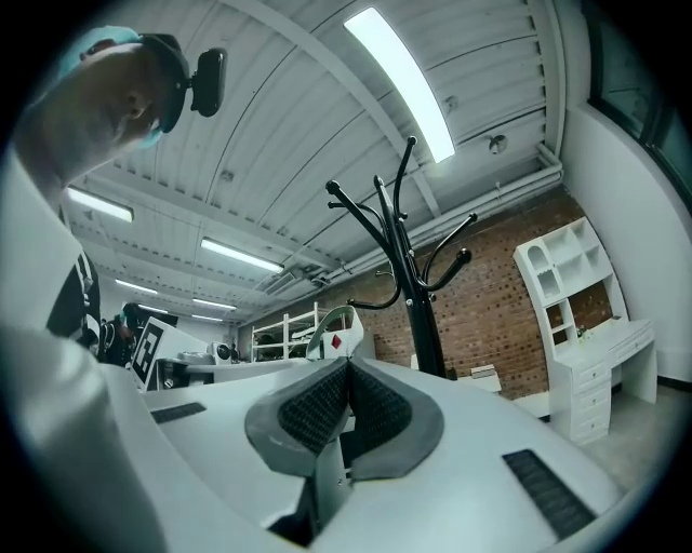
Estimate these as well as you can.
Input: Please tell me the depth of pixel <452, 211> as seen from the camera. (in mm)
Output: Its depth is about 1620 millimetres.
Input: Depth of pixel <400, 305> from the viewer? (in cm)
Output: 225.0 centimetres, roughly.
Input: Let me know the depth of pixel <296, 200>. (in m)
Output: 1.761 metres, roughly.
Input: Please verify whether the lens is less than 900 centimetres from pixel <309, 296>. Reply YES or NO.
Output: YES
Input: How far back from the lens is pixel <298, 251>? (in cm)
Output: Maybe 245.4 centimetres.
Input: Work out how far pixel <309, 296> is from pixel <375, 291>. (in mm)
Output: I get 1769 millimetres.
